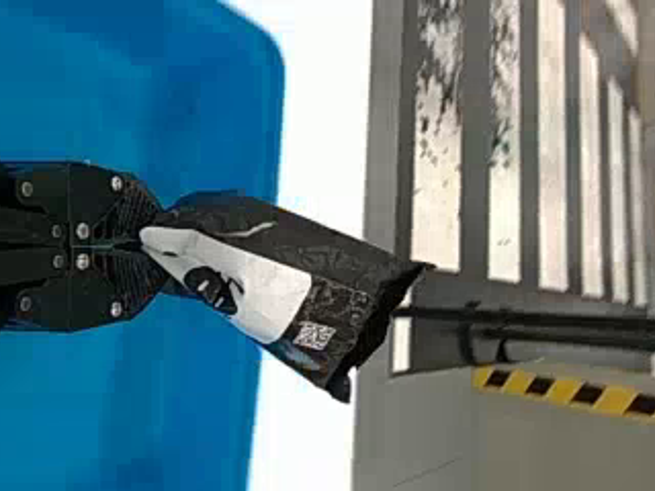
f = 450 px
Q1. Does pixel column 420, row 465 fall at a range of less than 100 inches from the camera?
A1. Yes

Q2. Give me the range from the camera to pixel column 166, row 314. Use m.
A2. Somewhere near 0.303 metres.

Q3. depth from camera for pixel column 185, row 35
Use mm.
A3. It's 274 millimetres away.

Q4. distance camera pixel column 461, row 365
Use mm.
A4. The depth is 2156 millimetres.

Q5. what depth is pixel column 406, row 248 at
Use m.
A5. Roughly 1.862 metres from the viewpoint.

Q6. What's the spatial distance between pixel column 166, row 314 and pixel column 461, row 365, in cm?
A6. Around 206.8 centimetres.

